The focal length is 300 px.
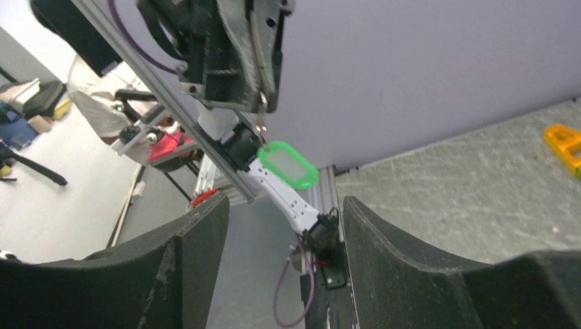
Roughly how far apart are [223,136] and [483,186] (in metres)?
0.628

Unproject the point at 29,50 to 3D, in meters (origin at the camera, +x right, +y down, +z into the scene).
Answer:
(-2.199, -0.931, 2.432)

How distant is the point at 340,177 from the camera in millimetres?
936

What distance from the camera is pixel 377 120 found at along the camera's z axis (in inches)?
33.30

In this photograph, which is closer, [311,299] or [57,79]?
[311,299]

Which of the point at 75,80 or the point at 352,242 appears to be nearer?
the point at 352,242

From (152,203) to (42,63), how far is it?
150.1cm

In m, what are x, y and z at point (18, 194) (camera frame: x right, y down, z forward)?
(-1.927, 0.217, 2.045)

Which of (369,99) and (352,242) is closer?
(352,242)

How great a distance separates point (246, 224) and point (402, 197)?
19.02 inches

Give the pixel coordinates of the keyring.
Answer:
[260, 127]

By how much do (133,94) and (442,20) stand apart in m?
1.224

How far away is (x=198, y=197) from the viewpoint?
1.155m

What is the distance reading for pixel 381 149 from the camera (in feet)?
3.021

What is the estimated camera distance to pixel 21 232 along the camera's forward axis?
1.989 meters

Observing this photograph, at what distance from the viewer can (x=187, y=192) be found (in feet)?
7.253

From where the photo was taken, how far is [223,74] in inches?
8.60

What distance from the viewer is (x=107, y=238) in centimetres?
253.3
